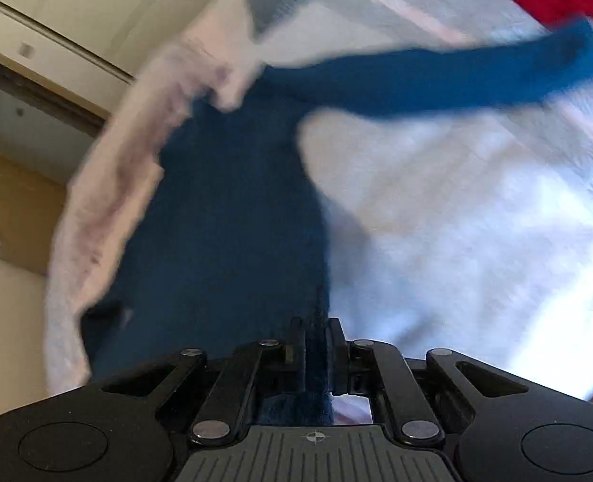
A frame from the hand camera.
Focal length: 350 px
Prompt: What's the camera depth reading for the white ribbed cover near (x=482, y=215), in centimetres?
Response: 18.5 centimeters

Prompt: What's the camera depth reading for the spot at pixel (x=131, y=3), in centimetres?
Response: 72.4 centimeters

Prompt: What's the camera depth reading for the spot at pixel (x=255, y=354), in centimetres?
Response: 9.0 centimeters

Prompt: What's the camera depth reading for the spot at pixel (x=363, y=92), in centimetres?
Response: 25.8 centimeters

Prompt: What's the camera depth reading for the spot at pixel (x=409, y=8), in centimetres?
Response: 26.1 centimeters

